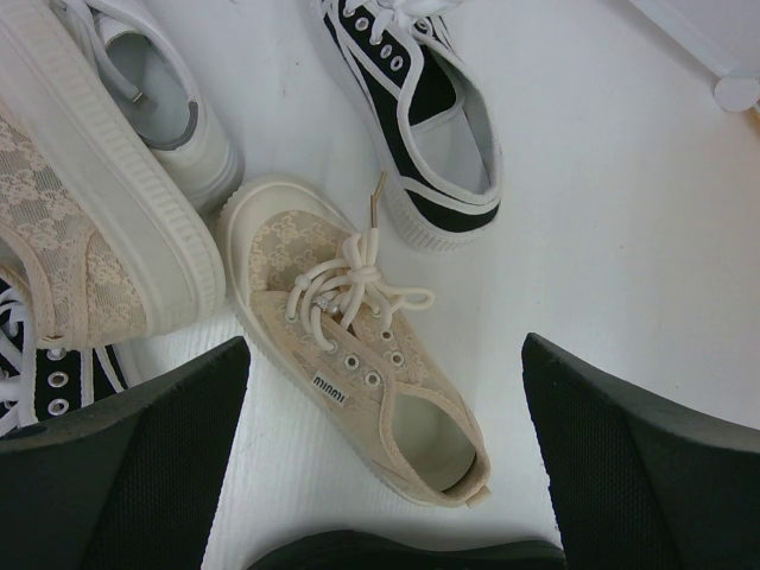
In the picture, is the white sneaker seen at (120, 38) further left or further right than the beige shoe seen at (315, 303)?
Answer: left
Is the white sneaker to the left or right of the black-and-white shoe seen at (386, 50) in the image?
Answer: left
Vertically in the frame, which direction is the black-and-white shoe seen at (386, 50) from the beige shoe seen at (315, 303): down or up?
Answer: up
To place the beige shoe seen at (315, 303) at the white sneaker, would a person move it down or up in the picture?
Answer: up
